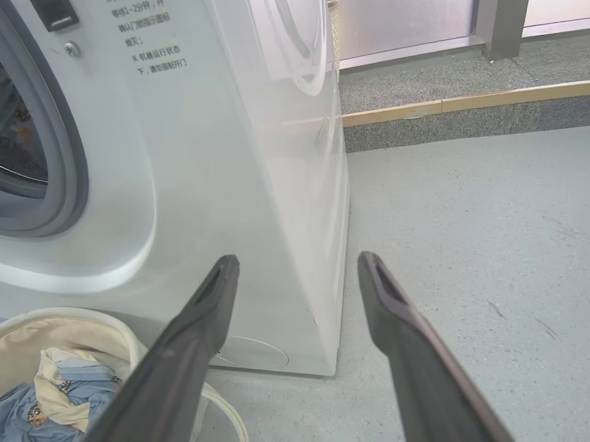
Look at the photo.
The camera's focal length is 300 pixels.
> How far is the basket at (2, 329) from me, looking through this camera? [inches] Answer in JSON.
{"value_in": 15.7}
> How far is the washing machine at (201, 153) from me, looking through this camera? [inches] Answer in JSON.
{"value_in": 7.5}
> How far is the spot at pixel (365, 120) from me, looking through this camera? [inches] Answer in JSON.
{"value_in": 33.4}
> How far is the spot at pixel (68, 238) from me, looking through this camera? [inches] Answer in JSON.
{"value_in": 13.0}
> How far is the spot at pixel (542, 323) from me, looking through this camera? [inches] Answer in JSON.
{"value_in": 17.5}
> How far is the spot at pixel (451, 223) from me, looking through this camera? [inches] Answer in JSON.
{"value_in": 24.9}
